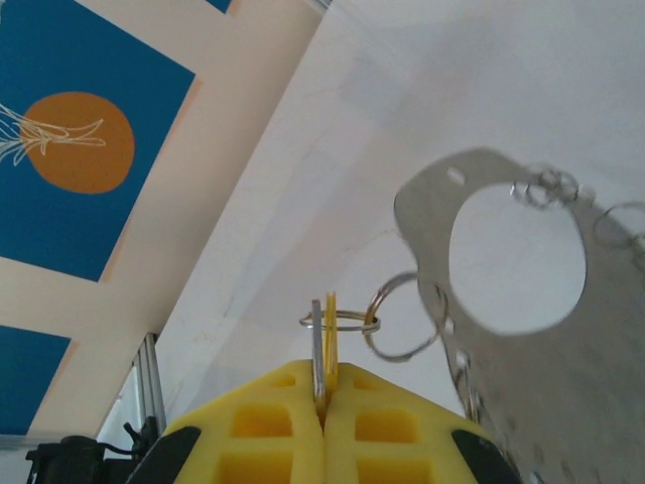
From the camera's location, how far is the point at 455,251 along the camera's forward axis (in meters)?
0.290

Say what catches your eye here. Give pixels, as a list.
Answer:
- thin yellow-edged metal key (317, 348)
- small silver wire keyring (341, 321)

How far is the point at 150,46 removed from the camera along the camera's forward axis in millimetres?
624

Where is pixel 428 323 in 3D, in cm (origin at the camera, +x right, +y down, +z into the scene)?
(7.9, 5.9, 28.7)

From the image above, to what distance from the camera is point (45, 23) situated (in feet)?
1.836

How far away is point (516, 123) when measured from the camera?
0.288m

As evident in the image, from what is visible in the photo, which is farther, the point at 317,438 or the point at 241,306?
the point at 241,306

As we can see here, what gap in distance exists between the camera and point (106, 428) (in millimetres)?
800

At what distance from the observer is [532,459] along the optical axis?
0.201 m

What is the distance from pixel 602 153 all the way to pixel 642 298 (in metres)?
0.091

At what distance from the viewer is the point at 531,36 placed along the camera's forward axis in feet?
0.996

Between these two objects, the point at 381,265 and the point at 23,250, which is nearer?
the point at 381,265

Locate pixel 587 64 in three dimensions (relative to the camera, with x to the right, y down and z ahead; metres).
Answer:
(0.177, -0.118, 0.260)

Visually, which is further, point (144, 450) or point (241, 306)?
point (144, 450)

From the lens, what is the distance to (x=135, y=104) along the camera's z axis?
25.32 inches

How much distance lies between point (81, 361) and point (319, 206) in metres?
0.615

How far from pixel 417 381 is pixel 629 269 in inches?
5.70

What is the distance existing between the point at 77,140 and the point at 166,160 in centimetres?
13.8
